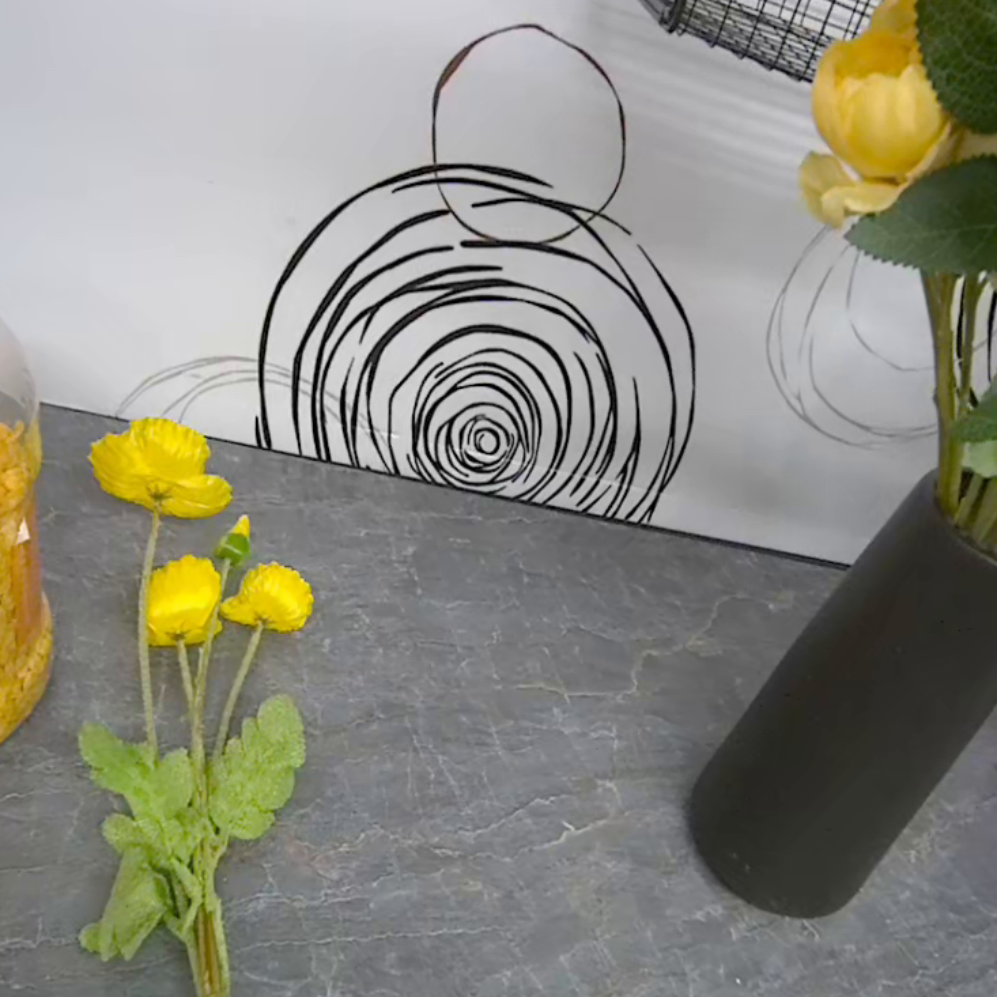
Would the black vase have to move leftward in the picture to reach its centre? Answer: yes
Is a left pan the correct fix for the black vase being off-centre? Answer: no
